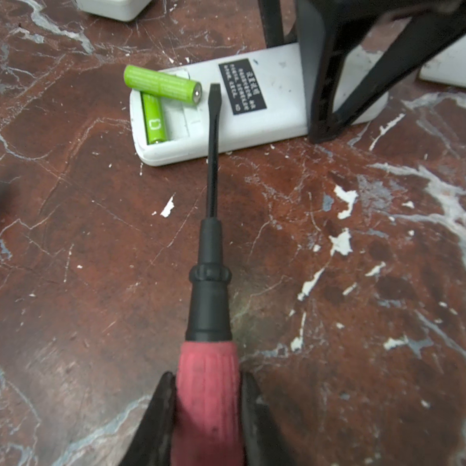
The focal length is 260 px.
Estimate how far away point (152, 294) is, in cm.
11.7
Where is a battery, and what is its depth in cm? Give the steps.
Location: (150, 81)
Edge pixels: (123, 75), (201, 94)
Size in the image = √((201 − 123)² + (94 − 75)²) = 80 px
True size ≈ 4.2 cm
Distance = focal length × true size / size in the image = 260 × 4.2 / 80 = 13.7 cm
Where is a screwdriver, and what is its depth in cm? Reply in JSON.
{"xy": [207, 434], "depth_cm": 7.3}
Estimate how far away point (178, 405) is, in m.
0.079
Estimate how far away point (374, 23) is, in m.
0.071
